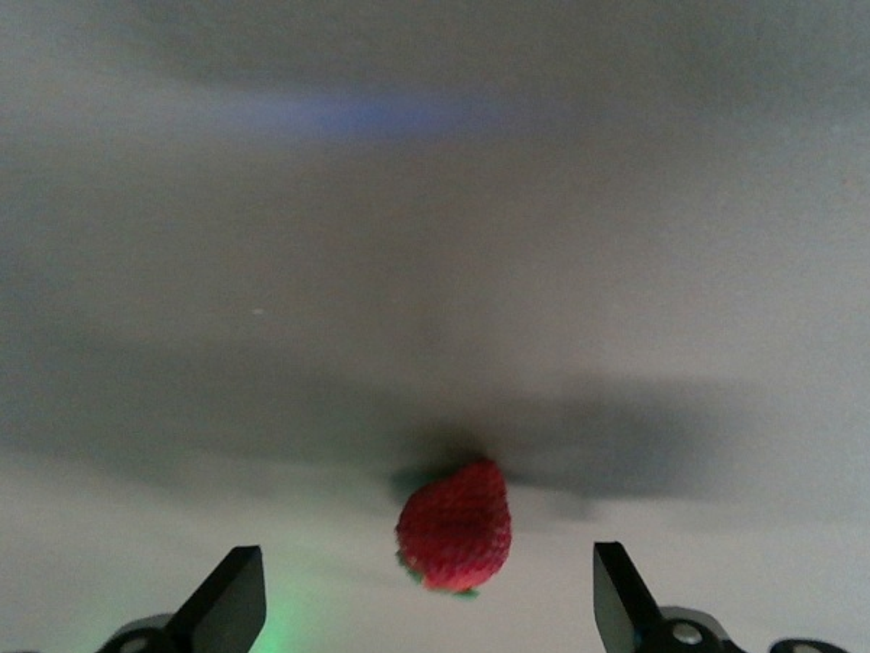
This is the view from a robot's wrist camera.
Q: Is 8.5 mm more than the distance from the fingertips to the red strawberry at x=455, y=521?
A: nope
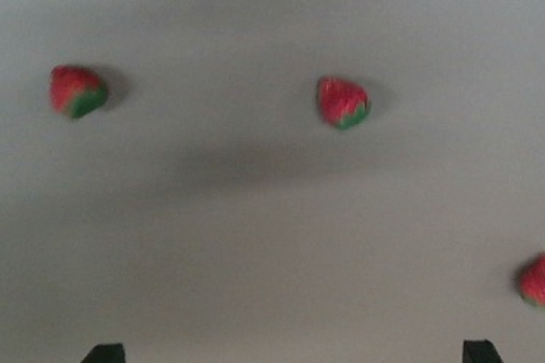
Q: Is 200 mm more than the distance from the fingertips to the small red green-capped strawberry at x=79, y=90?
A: nope
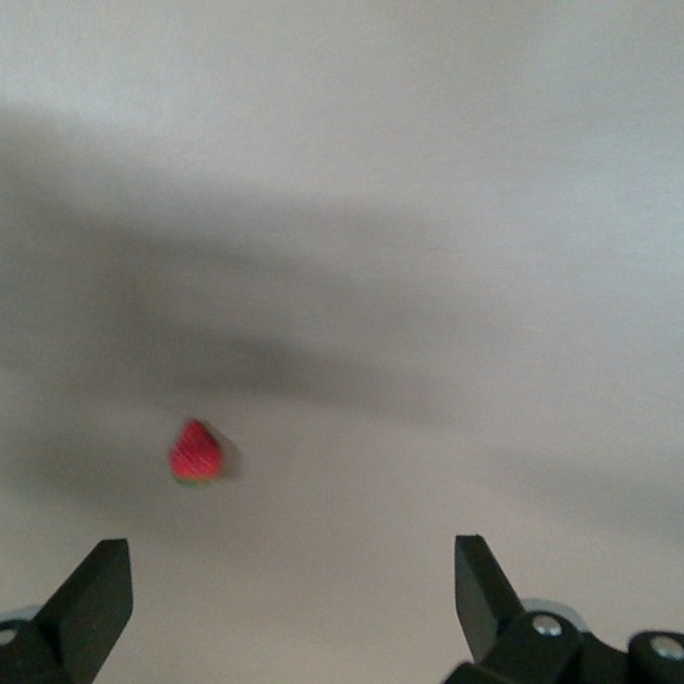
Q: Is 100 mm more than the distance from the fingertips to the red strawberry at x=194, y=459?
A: nope
